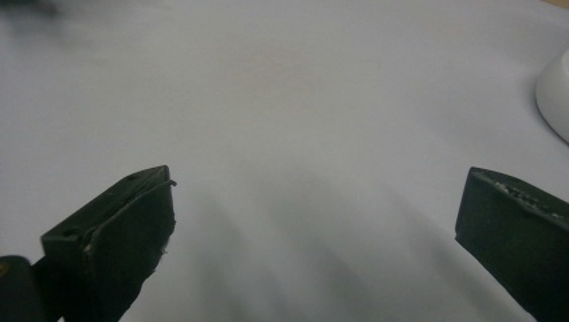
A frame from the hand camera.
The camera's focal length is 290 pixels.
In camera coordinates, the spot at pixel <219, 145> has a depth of 0.177 m.
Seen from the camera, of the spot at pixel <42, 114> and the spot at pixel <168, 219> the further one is the spot at pixel <42, 114>.
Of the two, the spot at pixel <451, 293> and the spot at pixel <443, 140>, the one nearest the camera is the spot at pixel <451, 293>.
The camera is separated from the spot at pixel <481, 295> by 0.124 m.
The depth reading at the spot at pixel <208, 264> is 0.131 m.
